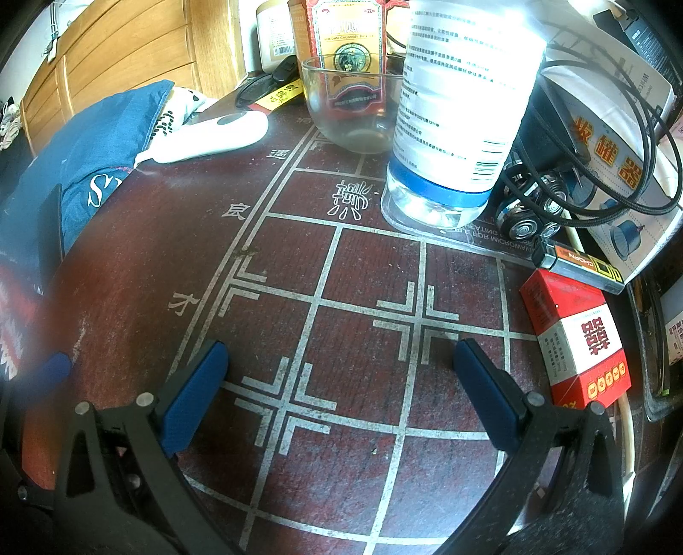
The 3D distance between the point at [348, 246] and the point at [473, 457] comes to thirteen centimetres.
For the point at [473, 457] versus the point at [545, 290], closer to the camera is the point at [473, 457].
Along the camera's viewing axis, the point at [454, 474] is eight centimetres out.
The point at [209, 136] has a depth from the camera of nineteen centimetres.
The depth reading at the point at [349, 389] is ten centimetres.
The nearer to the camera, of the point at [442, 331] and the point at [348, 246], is the point at [442, 331].
